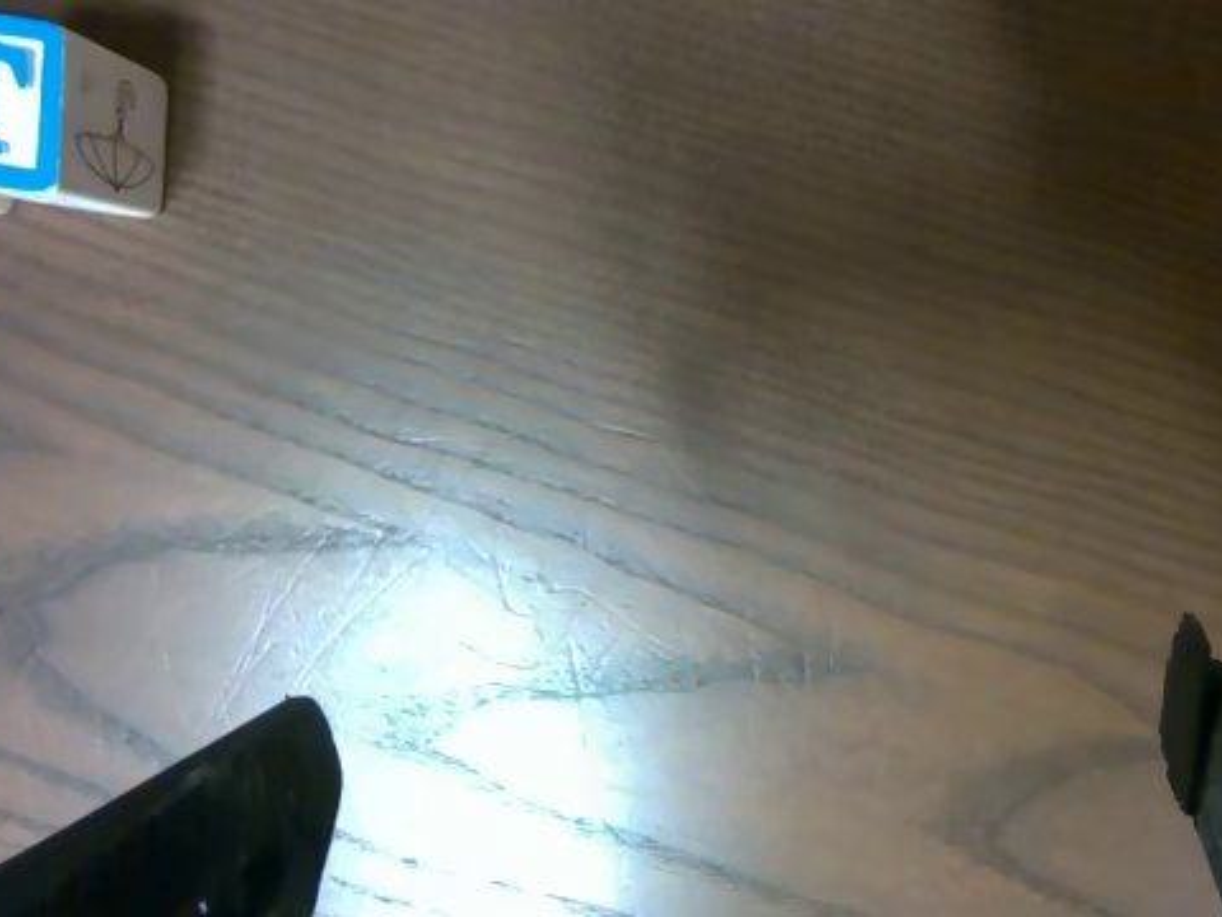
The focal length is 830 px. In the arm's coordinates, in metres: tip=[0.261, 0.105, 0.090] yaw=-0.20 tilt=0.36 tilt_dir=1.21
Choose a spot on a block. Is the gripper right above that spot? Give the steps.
Block: pixel (47, 110)
Spot straight below the gripper: (709, 570)
Error right in the image: about -0.121 m
Error up in the image: about 0.092 m
Image right, in the arm's axes = (cos(yaw), sin(yaw)) = (cos(-0.20), sin(-0.20)) = (0.980, -0.199)
Image up, in the arm's axes = (-sin(yaw), cos(yaw)) = (0.199, 0.980)
Move = error right * image right + error up * image up = -0.121 * (0.980, -0.199) + 0.092 * (0.199, 0.980) = (-0.100, 0.114) m
Target = tip + move = (0.261, 0.105) + (-0.100, 0.114) = (0.161, 0.219) m
Length of the move = sqrt((-0.100)^2 + 0.114^2) = 0.152 m
Lined up (within 0.02 m)? 0.152 >= 0.02, so no
